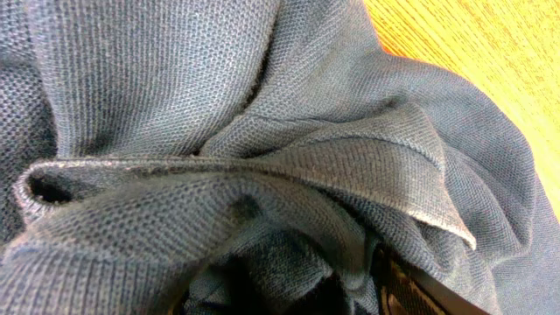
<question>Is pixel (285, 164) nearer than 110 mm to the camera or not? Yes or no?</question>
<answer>Yes.</answer>
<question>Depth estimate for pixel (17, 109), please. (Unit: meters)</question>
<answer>~0.081 m.</answer>
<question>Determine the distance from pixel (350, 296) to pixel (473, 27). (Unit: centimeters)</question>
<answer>~14.4 cm.</answer>
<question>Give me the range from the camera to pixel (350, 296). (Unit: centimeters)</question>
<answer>~9.0 cm.</answer>
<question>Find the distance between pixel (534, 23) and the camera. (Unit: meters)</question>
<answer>~0.157 m.</answer>
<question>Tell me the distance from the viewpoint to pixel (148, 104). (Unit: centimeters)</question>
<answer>~8.7 cm.</answer>
